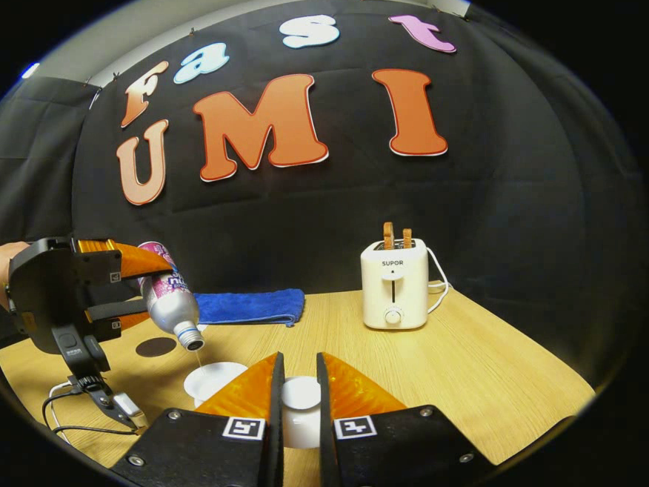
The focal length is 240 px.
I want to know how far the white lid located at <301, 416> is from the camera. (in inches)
3.3 in

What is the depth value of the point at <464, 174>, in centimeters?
47.5 cm

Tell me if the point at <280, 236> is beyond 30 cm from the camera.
Yep

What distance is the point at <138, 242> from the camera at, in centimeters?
59.7 cm

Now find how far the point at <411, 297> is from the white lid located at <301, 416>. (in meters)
0.298 m

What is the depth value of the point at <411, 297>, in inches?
13.5 in

